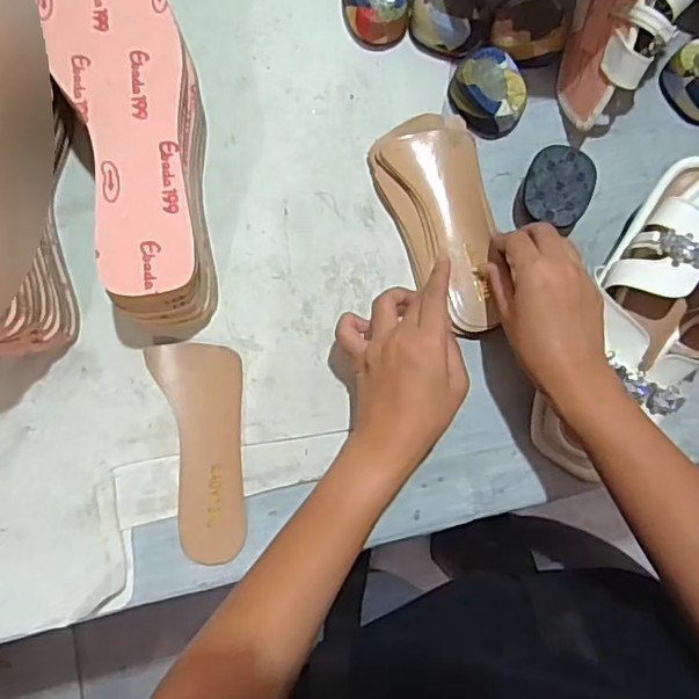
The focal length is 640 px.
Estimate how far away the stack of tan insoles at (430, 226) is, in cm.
48.4
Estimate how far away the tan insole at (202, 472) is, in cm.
46.6
